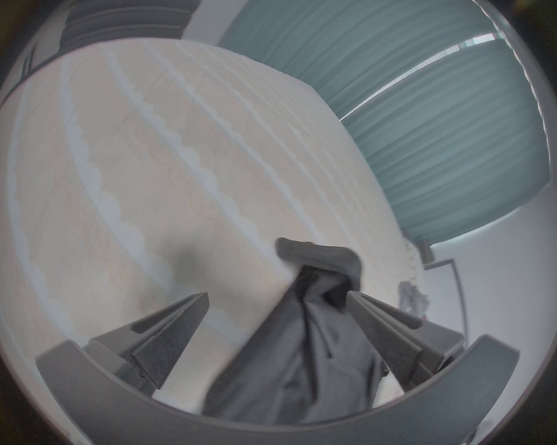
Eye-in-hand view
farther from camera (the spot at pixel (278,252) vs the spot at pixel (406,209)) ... The spot at pixel (406,209).
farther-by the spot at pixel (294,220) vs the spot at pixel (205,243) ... 7.4 cm.
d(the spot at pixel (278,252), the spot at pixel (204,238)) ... 7.2 cm.
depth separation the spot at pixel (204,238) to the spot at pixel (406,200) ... 109.7 cm.
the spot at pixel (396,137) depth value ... 95.9 cm.
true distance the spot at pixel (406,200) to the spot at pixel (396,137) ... 62.0 cm.
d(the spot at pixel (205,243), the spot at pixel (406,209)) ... 179.4 cm.
